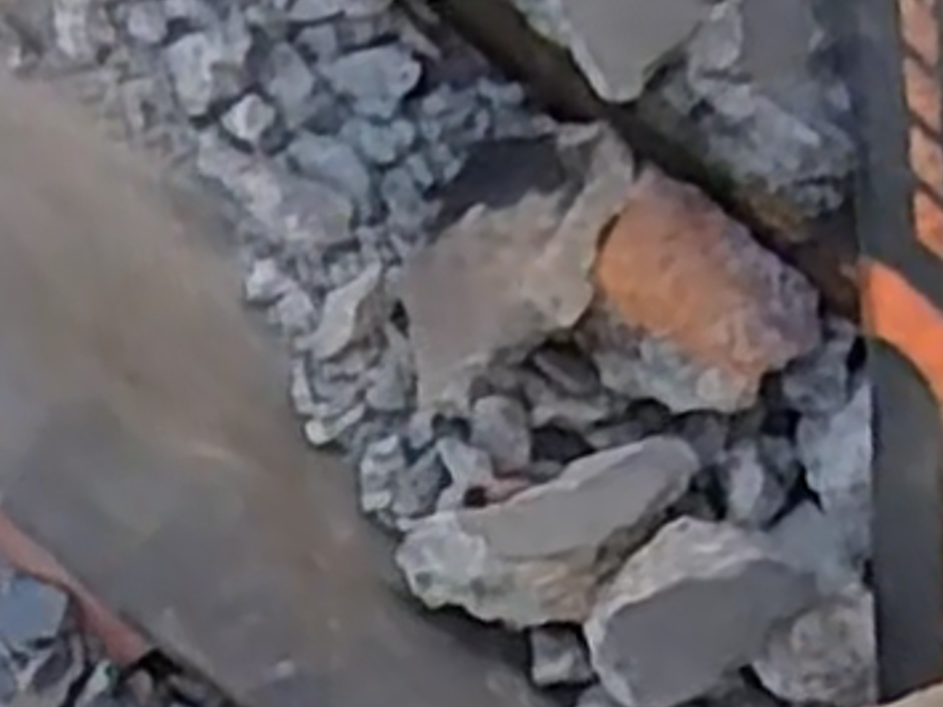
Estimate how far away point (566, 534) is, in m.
0.49
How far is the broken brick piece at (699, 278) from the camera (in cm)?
50.6
